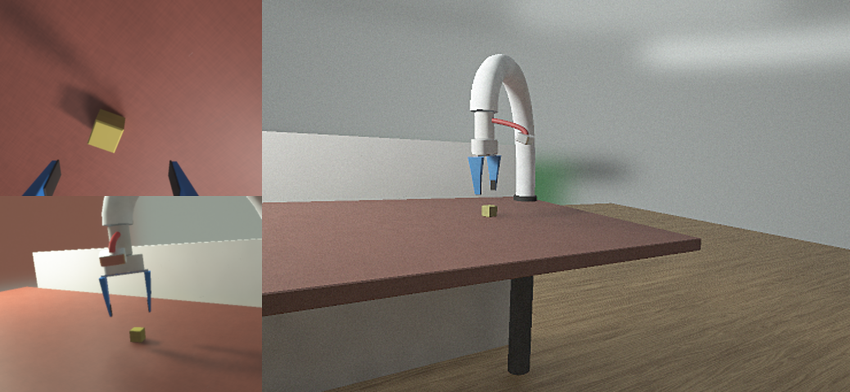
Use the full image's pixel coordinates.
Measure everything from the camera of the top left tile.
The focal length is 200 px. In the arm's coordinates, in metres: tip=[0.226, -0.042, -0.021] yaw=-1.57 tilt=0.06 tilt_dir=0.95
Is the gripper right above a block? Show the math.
Block: pixel (107, 131)
Going straight down, the gripper lands at: (118, 142)
Error right in the image ≈ -0.012 m
Error up in the image ≈ 0.013 m
Image right, in the arm's axes = (cos(yaw), sin(yaw)) = (cos(-1.57), sin(-1.57)) = (0.001, -1.000)
Image up, in the arm's axes = (-sin(yaw), cos(yaw)) = (1.000, 0.001)
Move = error right × image right + error up × image up = -0.012 × (0.001, -1.000) + 0.013 × (1.000, 0.001) = (0.013, 0.012) m
New position = tip + move = (0.226, -0.042) + (0.013, 0.012) = (0.239, -0.030) m
Distance to move = √(0.013² + 0.012²) = 0.018 m
Lined up (within 0.02 m)? 0.018 < 0.02, so yes
